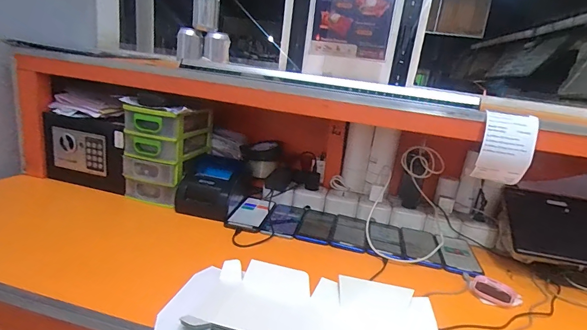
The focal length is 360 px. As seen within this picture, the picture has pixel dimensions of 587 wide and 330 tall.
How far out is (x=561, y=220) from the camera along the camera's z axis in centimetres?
78.2

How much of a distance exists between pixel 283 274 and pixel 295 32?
735mm

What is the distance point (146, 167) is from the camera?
0.865 metres

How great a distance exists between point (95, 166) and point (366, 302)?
72.6cm

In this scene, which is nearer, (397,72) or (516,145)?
(516,145)

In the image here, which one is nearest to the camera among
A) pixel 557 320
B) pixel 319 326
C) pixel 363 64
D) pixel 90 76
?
pixel 319 326

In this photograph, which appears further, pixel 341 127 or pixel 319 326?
pixel 341 127

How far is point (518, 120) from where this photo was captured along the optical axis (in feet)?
2.093

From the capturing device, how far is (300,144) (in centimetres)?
116.1

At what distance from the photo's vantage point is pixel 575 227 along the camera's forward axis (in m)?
0.770

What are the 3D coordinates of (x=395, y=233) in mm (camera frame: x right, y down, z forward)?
(240, 163, 851)

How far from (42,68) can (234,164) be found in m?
0.523

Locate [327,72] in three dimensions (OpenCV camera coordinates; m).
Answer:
(0.089, -0.242, 0.979)

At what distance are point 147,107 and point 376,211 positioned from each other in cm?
59.3

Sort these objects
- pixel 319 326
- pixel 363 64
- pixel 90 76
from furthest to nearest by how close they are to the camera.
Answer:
pixel 363 64 > pixel 90 76 > pixel 319 326

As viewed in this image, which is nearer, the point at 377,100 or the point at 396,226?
the point at 377,100

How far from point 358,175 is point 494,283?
17.30 inches

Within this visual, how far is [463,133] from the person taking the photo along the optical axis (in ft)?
2.217

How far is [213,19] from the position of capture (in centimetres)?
101.7

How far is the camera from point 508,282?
2.311ft

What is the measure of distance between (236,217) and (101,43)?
34.36 inches

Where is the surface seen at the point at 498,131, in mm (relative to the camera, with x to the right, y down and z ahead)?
(355, -57, 630)

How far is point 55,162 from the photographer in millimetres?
949
